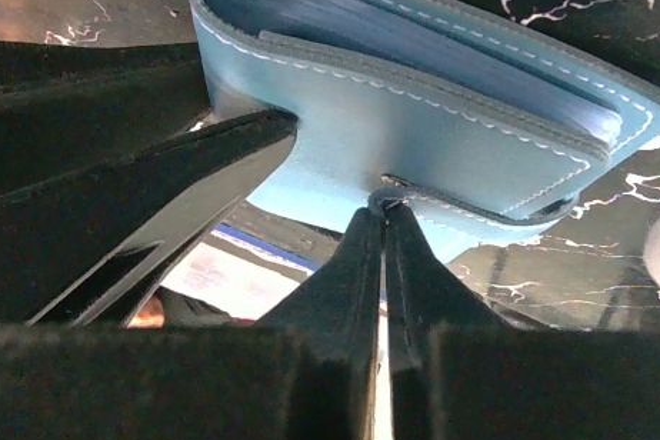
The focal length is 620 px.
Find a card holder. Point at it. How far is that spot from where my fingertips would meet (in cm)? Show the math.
Where the fingertips would meet: at (384, 214), depth ≈ 14.9 cm
Card holder: at (469, 120), depth ≈ 10.6 cm
Ahead = object depth - fingertip depth = 10.6 - 14.9 = -4.3 cm
Right of the fingertips ≈ 1.5 cm
Down from the fingertips ≈ -2.1 cm
Straight-line distance = sqrt(ahead^2 + right^2 + down^2) = sqrt((-4.3)^2 + 1.5^2 + (-2.1)^2) = 5.0 cm
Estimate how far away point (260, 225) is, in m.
0.300
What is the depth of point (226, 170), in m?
0.114
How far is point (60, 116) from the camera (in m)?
0.111
